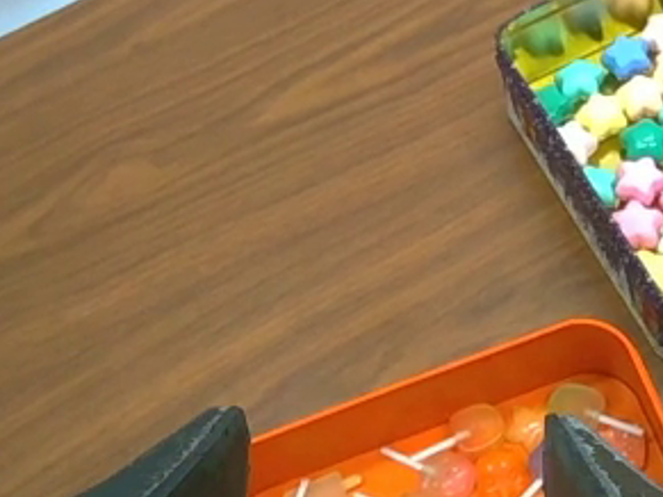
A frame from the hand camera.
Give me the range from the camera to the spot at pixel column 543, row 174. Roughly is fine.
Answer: About 422 millimetres from the camera.
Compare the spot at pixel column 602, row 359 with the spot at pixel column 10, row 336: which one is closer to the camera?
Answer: The spot at pixel column 602, row 359 sits closer.
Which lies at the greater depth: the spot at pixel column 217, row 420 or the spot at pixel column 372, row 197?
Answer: The spot at pixel column 372, row 197 is the more distant one.
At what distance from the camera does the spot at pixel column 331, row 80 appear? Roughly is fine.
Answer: 493 millimetres or so.
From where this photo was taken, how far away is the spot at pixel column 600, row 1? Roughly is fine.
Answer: The spot at pixel column 600, row 1 sits about 417 millimetres away.
